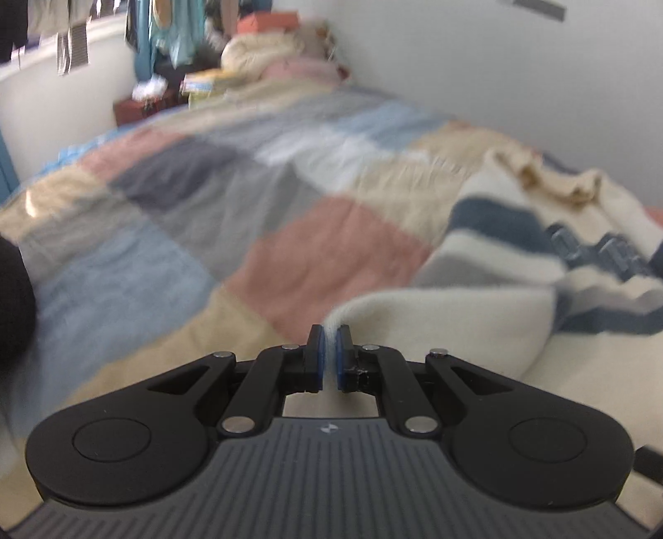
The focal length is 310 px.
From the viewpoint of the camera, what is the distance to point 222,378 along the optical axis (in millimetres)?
84

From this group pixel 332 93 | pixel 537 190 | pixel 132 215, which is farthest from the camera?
pixel 332 93

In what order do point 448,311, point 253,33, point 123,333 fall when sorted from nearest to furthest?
point 448,311 < point 123,333 < point 253,33

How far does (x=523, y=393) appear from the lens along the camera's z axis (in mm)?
64

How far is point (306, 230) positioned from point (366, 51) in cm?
184.4

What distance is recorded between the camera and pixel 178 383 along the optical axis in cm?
7.9

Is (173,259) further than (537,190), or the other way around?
(537,190)

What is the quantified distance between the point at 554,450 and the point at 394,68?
1987 mm

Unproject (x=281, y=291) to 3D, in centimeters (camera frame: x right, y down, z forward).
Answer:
(-4.2, 2.7, 25.8)

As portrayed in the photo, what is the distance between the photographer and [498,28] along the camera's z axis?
109.4cm

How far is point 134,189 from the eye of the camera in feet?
1.234

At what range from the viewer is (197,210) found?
0.354 metres

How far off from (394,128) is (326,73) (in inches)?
43.04

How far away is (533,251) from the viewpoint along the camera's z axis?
0.249 metres

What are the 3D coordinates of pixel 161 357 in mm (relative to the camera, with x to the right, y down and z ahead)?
(-130, 75, 202)

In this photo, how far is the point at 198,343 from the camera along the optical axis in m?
0.214

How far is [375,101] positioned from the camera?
720 millimetres

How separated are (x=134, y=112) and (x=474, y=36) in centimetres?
202.8

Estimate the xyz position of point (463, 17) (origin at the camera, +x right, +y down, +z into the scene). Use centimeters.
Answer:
(70.4, -130.4, 116.9)

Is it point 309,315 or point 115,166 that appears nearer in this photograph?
point 309,315

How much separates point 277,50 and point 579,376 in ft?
5.860

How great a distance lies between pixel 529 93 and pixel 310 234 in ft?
5.268

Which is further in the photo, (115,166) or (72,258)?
(115,166)
